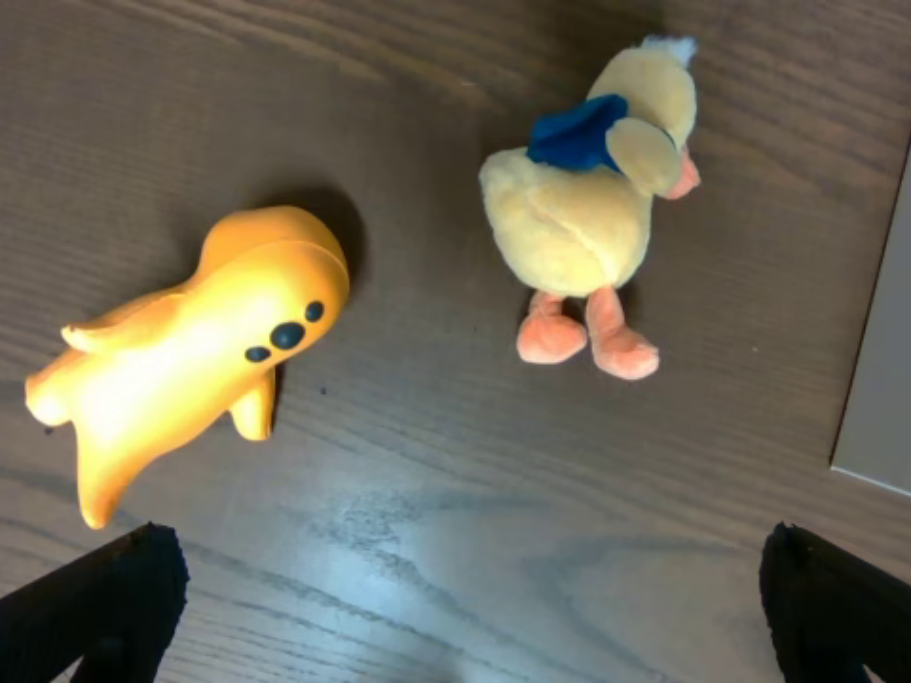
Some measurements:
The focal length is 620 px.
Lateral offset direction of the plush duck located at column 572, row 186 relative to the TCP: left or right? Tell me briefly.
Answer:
Right, as far as I can tell.
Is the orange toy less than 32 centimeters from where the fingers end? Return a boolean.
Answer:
True
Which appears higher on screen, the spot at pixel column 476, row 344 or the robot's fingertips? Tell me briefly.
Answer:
In the picture, the spot at pixel column 476, row 344 appears higher than the robot's fingertips.
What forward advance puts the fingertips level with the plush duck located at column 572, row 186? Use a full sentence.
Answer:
The plush duck located at column 572, row 186 is 17.4 centimeters ahead.
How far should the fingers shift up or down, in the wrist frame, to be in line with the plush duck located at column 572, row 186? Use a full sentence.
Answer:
The plush duck located at column 572, row 186 is 2.0 centimeters up.
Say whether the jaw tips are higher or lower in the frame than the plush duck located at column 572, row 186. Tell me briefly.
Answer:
In the frame, the jaw tips appear lower than the plush duck located at column 572, row 186.
